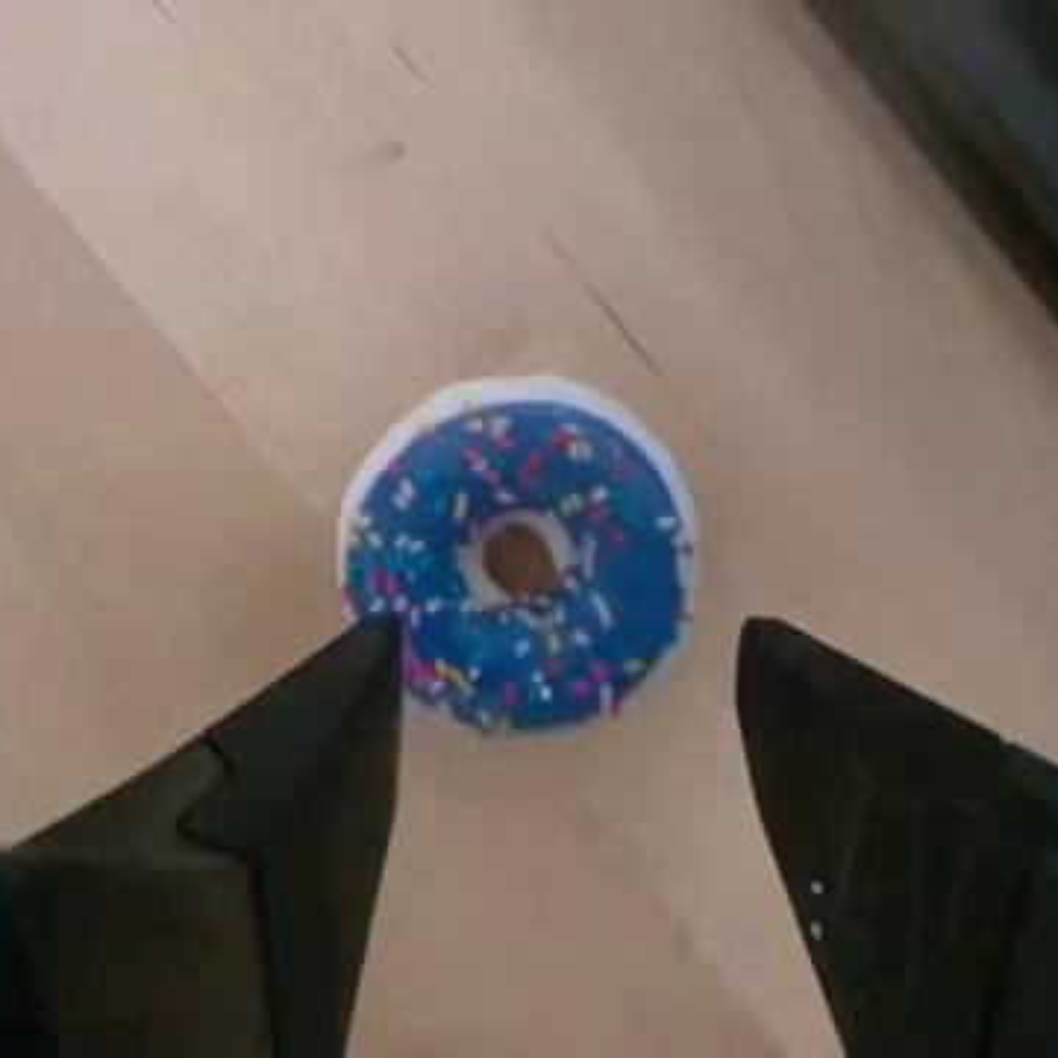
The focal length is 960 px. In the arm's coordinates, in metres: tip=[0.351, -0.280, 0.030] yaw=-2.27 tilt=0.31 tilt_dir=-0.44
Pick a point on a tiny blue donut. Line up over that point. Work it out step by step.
Tiny blue donut: pixel (518, 454)
Spot straight below the gripper: (571, 654)
Gap right in the image ~ -0.008 m
Gap up in the image ~ 0.026 m
Image right, in the arm's axes = (cos(yaw), sin(yaw)) = (cos(-2.27), sin(-2.27)) = (-0.644, -0.765)
Image up, in the arm's axes = (-sin(yaw), cos(yaw)) = (0.765, -0.644)
Move = gap right * image right + gap up * image up = -0.008 * (-0.644, -0.765) + 0.026 * (0.765, -0.644) = (0.025, -0.011) m
Goal = tip + move = (0.351, -0.280) + (0.025, -0.011) = (0.376, -0.291) m
Length of the move = sqrt(0.025**2 + (-0.011)**2) = 0.027 m
Lined up already (within 0.02 m)? 0.027 >= 0.02, so no
